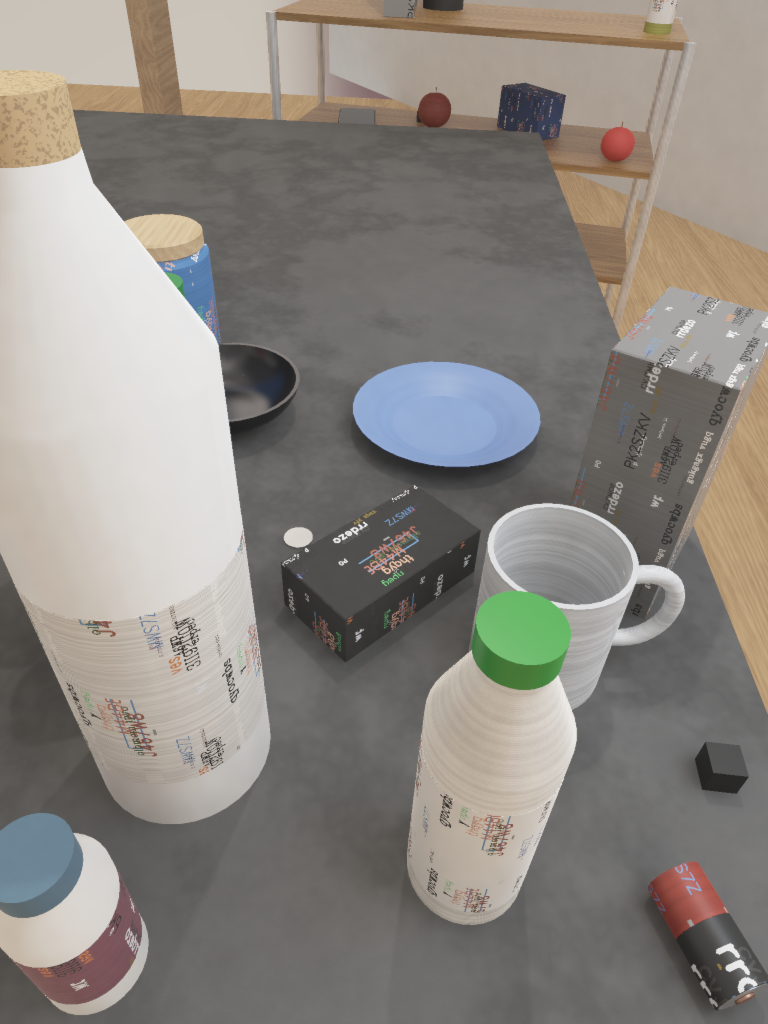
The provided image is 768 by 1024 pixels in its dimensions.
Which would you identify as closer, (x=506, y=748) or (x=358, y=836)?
(x=506, y=748)

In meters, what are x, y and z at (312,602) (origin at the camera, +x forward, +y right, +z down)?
(0.426, -0.042, 0.054)

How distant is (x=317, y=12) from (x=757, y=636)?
1.345 m

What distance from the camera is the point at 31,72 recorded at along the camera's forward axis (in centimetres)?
18.9

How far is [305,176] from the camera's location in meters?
1.107

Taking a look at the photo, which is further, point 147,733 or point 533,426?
point 533,426

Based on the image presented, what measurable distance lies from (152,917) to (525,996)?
16.6cm

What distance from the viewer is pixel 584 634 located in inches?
14.18

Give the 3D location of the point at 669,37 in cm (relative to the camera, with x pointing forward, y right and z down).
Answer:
(118.1, 46.9, -77.9)

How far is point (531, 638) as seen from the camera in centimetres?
22.4

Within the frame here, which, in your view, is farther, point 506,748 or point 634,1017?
point 634,1017

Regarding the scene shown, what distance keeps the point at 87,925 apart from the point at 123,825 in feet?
0.332

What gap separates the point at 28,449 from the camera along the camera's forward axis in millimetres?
202

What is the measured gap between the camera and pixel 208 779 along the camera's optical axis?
337 mm

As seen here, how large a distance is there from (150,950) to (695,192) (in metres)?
3.124

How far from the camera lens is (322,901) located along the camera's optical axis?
12.98 inches

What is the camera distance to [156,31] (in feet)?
9.153
